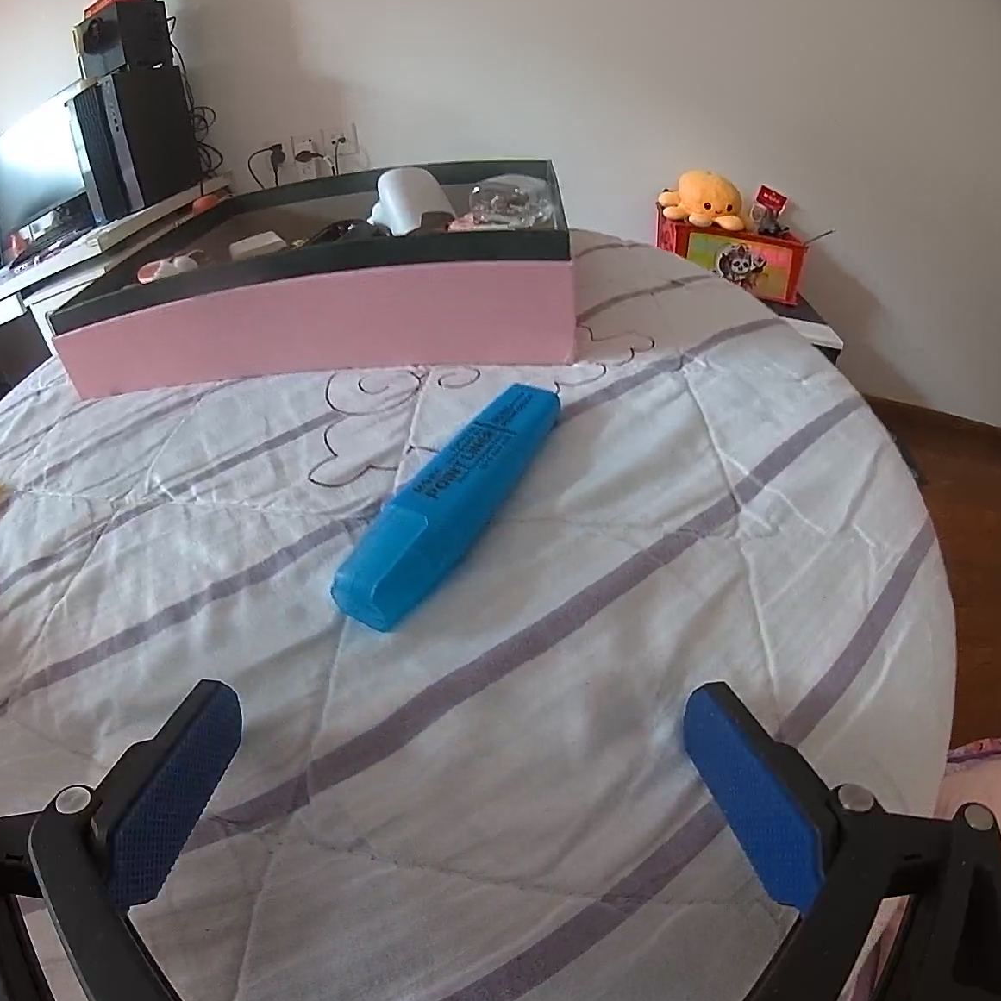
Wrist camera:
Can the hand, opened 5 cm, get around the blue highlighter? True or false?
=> true
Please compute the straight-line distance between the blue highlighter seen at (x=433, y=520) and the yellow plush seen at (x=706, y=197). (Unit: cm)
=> ~113.1 cm
